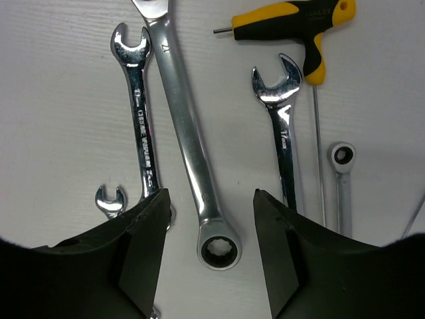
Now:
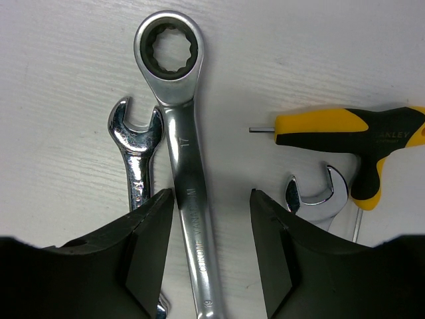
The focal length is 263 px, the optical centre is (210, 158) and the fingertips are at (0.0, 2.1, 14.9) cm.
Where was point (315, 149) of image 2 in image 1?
[266, 39]
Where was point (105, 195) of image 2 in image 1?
[113, 108]
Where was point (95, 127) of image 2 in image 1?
[101, 52]
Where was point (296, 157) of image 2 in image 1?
[254, 52]
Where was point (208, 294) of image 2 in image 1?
[204, 188]
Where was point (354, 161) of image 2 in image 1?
[302, 48]
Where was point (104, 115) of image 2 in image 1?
[107, 41]
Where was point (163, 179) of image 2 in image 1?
[154, 84]
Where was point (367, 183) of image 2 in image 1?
[310, 57]
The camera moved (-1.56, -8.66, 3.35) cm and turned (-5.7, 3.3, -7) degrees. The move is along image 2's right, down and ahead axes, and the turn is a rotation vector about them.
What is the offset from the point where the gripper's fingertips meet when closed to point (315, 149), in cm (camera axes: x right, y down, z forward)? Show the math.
In image 1: (266, 39)
Lens distortion: small
Without the rotation = (266, 39) rotated by (5.7, -3.3, 7) degrees = (269, 15)
Shift in y = 15 - 149 = -134 px
Pixels from centre = 15 - 158 = -143 px
Depth = (focal length × move down - pixels from centre × move ahead) / shift = (263 × (-8.66) - (-143) × 3.35) / (-134) = (-2277.58 - (-479.05)) / (-134) = -1798.53 / (-134) = 13.4 cm
Right of the camera = (x - centre x) × depth / focal length = (315 - 210) × 13.4 / 263 = 5.3 cm
Down from the camera = (y - centre y) × depth / focal length = (149 - 158) × 13.4 / 263 = -0.5 cm
Offset = (right, down, depth) - fingertips = (5.3, -0.5, 13.4) - (0.0, 2.1, 14.9) = (5.3, -2.6, -1.5) cm
Would closing now pinch that exact spot? no
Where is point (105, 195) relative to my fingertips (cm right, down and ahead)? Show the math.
In image 1: (113, 108)
Lens distortion: small
Without the rotation = (113, 108) rotated by (5.7, -3.3, 7) degrees = (101, 66)
Shift in y = 66 - 195 = -129 px
Pixels from centre = 66 - 158 = -92 px
Depth = (focal length × move down - pixels from centre × move ahead) / shift = (263 × (-8.66) - (-92) × 3.35) / (-129) = (-2277.58 - (-308.2)) / (-129) = -1969.38 / (-129) = 15.3 cm
Right of the camera = (x - centre x) × depth / focal length = (105 - 210) × 15.3 / 263 = -6.1 cm
Down from the camera = (y - centre y) × depth / focal length = (195 - 158) × 15.3 / 263 = 2.2 cm
Offset = (right, down, depth) - fingertips = (-6.1, 2.2, 15.3) - (0.0, 2.1, 14.9) = (-6.1, 0.1, 0.4) cm
Would closing now pinch that exact spot? no
